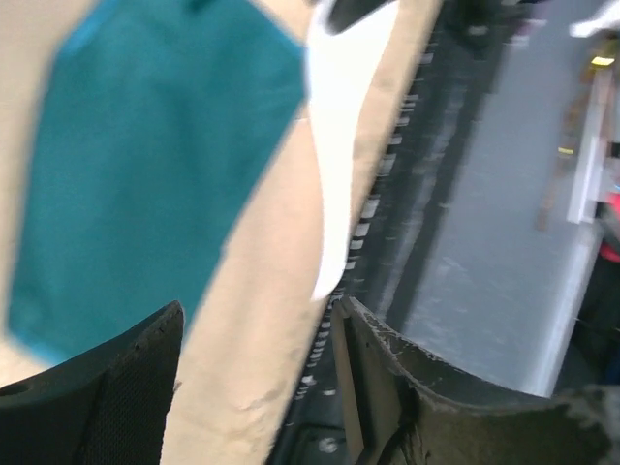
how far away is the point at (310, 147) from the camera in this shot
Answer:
340 mm
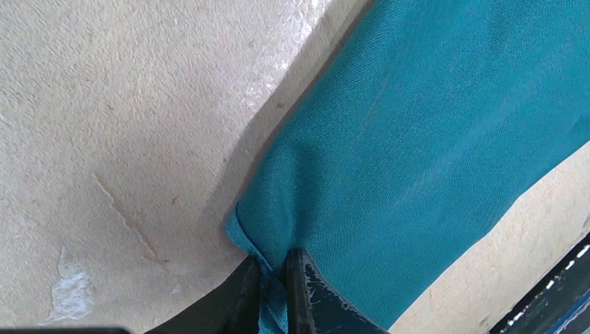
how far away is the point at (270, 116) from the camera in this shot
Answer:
133 mm
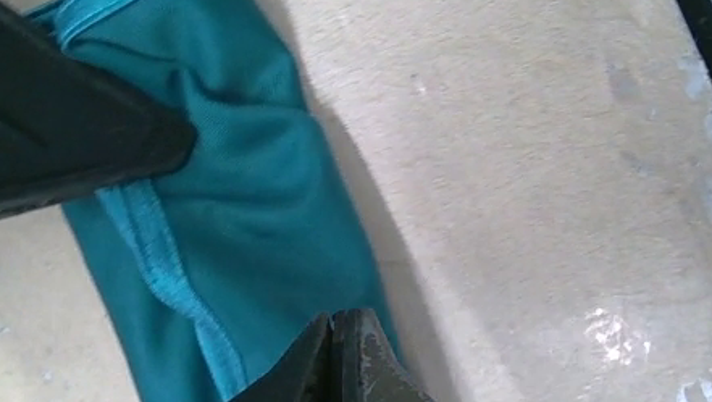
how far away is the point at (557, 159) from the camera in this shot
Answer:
174 mm
